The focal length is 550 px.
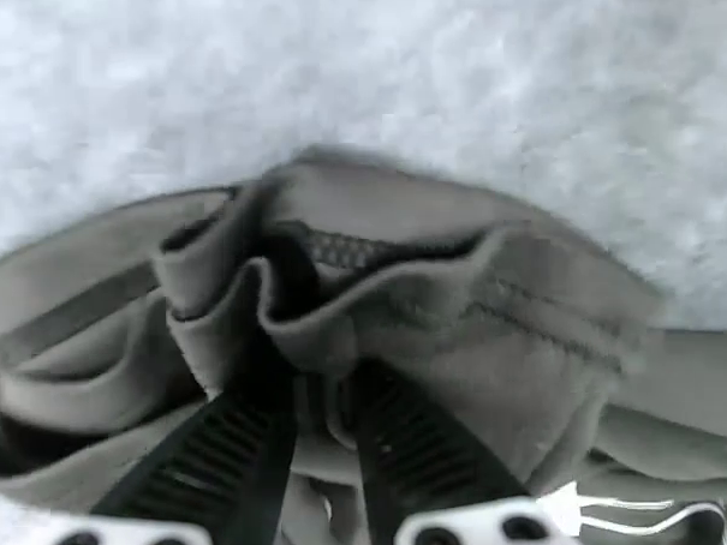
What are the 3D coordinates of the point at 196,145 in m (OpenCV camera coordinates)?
(-0.030, -0.023, 0.096)

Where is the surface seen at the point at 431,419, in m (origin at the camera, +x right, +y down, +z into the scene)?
(0.013, 0.027, 0.102)

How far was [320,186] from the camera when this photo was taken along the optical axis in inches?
4.00

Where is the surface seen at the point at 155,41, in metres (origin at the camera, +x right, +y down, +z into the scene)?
(-0.032, -0.036, 0.085)

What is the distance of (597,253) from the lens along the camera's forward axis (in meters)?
0.114

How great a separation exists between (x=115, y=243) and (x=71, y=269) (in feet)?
0.041

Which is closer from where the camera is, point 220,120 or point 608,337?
point 220,120

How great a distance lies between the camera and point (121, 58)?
86 millimetres

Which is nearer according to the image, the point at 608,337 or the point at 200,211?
the point at 200,211

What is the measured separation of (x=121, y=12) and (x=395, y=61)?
1.68 inches

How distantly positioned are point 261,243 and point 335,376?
0.114 feet

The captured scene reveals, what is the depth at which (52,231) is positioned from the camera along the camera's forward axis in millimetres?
106

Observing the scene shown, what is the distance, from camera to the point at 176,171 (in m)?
0.100

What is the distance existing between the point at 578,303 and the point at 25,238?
0.115 m

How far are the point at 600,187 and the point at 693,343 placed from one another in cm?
5.1

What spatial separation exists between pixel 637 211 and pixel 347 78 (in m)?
0.064

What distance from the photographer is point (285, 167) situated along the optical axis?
100 millimetres

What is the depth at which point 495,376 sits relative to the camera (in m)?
0.128

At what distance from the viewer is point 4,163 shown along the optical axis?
9.7 cm

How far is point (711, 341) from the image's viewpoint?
13.0 centimetres
